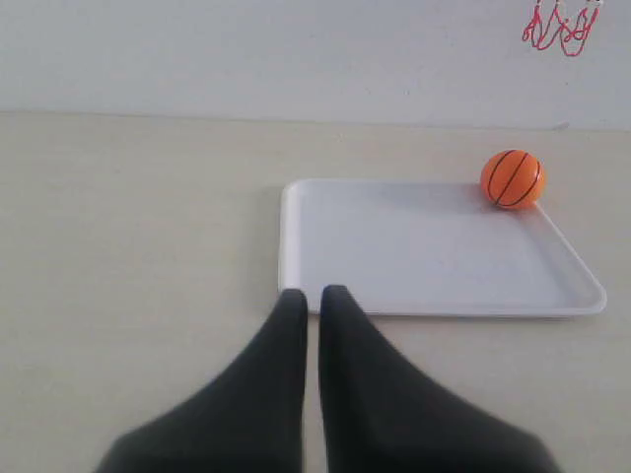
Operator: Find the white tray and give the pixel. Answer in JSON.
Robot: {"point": [434, 286]}
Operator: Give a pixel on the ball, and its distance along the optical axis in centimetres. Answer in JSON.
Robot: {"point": [513, 177], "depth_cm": 47.4}
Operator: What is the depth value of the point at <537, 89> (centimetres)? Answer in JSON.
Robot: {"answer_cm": 64.6}
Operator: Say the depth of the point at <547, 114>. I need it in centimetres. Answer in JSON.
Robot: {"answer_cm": 66.8}
